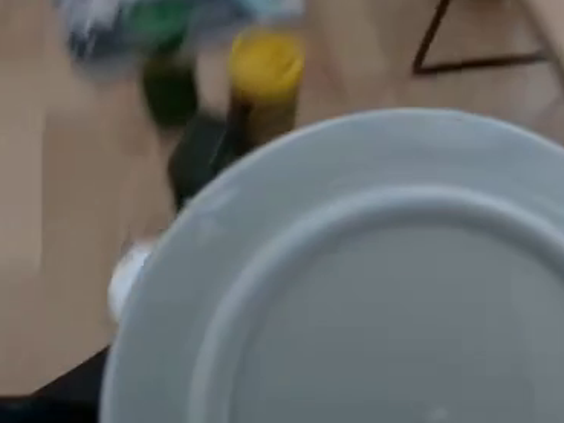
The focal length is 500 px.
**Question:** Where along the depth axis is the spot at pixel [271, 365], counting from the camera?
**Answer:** About 69 millimeters

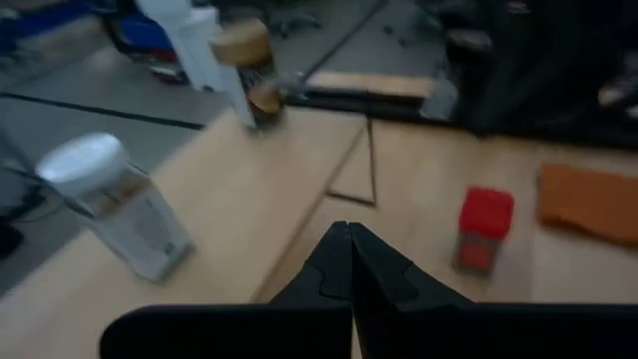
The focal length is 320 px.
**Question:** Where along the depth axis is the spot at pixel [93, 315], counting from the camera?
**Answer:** About 225 millimeters

